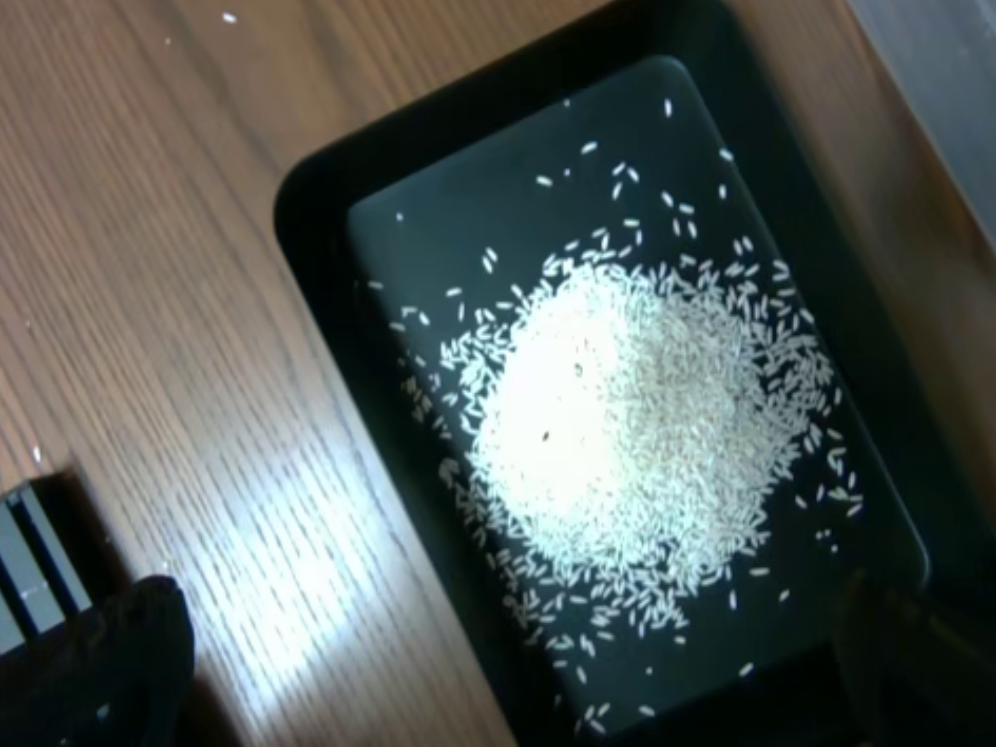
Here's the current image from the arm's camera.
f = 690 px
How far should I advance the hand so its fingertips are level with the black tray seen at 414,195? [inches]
8.6
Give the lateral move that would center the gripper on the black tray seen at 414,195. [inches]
left by 1.5
